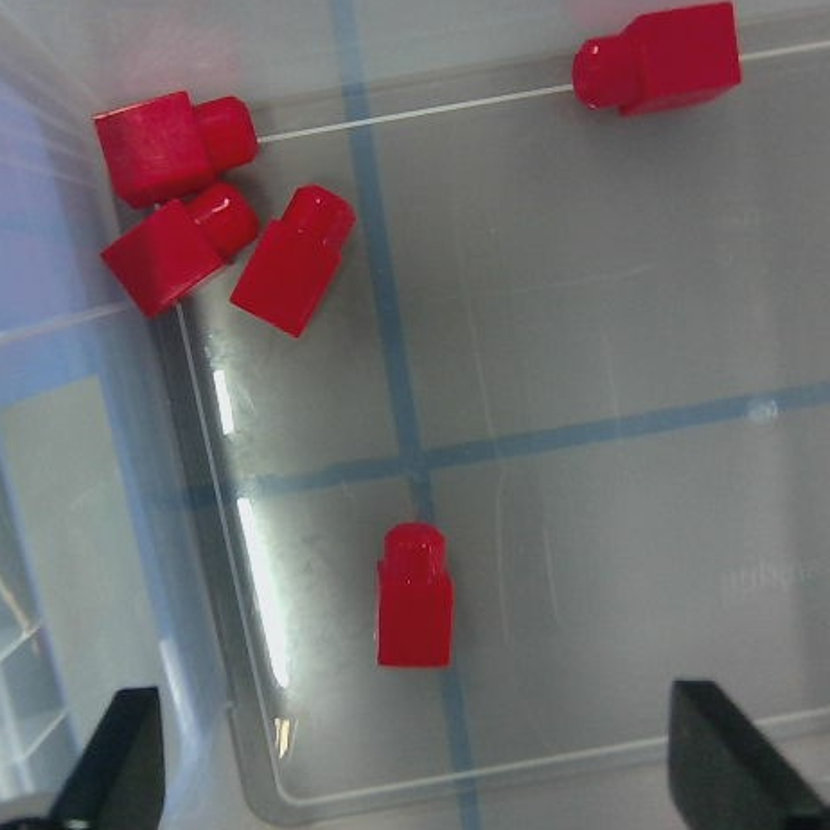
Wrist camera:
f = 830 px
Give the along-axis distance from the fingertip plane to the red block at (674, 58). In mm, please. Spell it out.
Answer:
One hundred seventy-nine millimetres.
What is the two-direction offset between the gripper axis and the red block at (674, 58) in mm? Spell it out.
Answer:
Right one hundred twelve millimetres, then up one hundred seventy millimetres.
